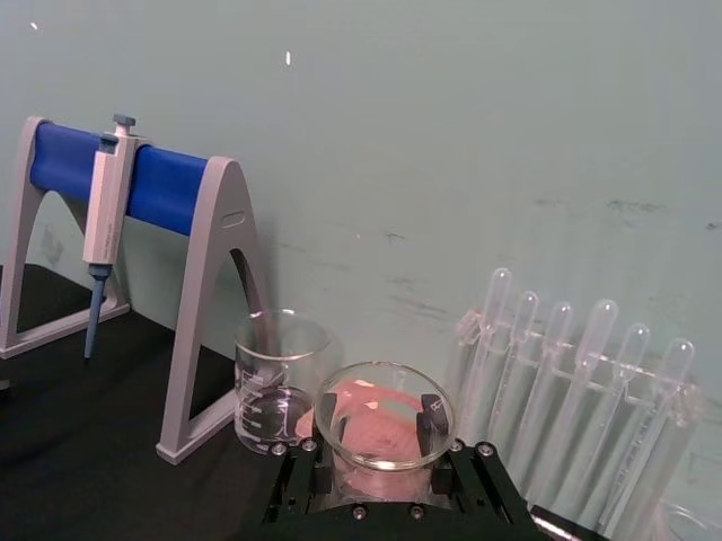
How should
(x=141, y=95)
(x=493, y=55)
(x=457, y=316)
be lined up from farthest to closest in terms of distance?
1. (x=141, y=95)
2. (x=457, y=316)
3. (x=493, y=55)

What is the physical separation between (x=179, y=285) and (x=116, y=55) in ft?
0.95

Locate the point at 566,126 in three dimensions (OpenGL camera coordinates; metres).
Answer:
(0.148, 0.102, -0.313)

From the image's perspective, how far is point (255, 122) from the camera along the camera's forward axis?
45.0 cm

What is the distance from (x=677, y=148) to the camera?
11.23 inches

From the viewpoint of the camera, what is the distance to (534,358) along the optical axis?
1.214 feet

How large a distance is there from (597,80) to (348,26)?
0.20 m

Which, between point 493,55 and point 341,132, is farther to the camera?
point 341,132

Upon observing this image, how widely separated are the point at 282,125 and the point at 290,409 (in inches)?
10.77

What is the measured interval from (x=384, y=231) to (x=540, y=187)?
0.14 m

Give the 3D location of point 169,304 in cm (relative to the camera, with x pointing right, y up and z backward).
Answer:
(-25.9, -4.7, -61.0)

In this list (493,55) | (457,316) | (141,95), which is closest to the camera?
(493,55)

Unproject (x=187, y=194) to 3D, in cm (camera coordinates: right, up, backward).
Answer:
(-14.9, 6.7, -38.8)

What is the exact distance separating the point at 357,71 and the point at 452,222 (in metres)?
0.15

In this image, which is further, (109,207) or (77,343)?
(77,343)

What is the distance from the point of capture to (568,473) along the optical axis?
0.39 metres

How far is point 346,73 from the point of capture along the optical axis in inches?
15.16

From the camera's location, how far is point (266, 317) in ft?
1.51

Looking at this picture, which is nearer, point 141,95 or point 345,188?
point 345,188

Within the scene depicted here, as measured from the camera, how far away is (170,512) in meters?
0.36

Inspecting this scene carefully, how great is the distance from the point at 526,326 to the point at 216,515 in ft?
0.97

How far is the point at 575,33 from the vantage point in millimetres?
295

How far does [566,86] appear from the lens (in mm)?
306
